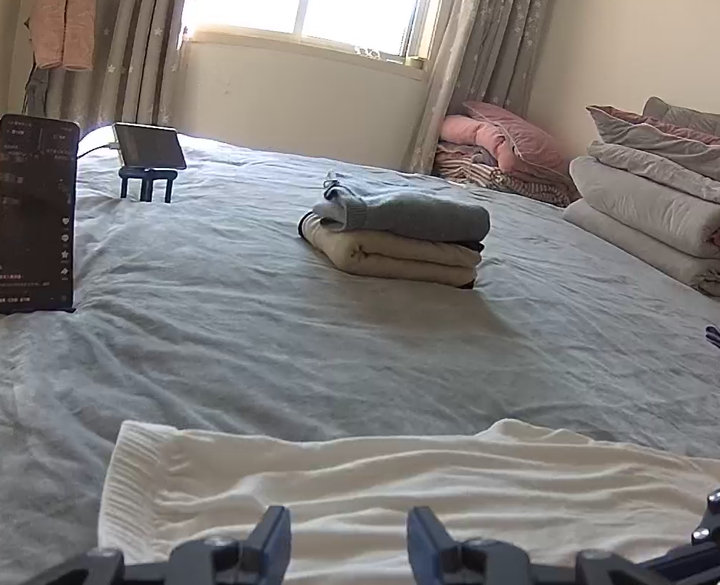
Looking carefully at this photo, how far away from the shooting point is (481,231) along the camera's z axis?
2.156 ft

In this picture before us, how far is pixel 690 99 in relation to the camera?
6.366ft

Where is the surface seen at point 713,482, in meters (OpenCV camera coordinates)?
(0.274, 0.131, 0.324)

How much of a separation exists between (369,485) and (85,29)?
7.673 feet

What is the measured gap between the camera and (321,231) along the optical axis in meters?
0.66

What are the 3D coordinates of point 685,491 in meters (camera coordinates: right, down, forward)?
(0.233, 0.129, 0.306)

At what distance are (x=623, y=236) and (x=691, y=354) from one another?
0.91 meters

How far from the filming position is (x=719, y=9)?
1.75 meters

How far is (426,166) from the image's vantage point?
2.78 m

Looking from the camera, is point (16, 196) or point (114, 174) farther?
point (114, 174)

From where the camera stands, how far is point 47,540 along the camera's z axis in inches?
6.28

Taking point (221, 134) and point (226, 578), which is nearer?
point (226, 578)

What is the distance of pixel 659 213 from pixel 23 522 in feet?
5.27

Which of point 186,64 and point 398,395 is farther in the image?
point 186,64

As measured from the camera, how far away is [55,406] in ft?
0.81

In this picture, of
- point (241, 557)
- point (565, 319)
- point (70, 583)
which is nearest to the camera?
point (70, 583)

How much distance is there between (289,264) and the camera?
1.901 ft

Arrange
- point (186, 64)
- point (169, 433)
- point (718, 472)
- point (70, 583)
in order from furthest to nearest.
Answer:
point (186, 64) → point (718, 472) → point (169, 433) → point (70, 583)

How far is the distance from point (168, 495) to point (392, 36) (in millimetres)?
3064

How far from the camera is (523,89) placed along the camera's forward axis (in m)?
2.92

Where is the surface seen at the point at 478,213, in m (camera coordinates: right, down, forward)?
(0.146, -0.102, 0.651)

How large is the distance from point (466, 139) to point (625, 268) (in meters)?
1.56

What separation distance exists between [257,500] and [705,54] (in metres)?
2.58
